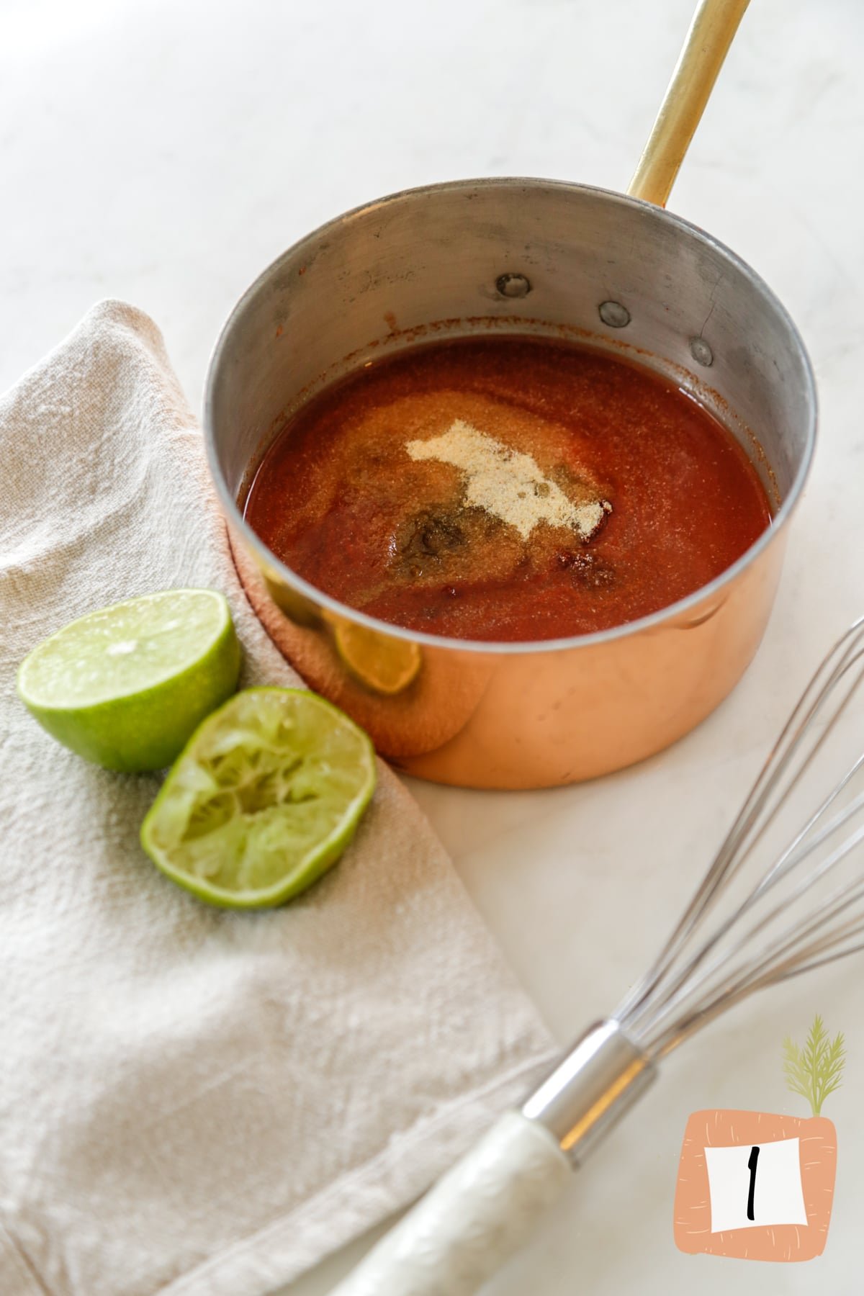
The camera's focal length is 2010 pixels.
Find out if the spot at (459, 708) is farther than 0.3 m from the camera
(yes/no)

yes

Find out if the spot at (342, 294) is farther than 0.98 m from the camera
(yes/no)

no

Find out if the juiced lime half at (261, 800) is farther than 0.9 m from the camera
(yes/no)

no

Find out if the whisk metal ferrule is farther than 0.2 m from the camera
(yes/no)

yes

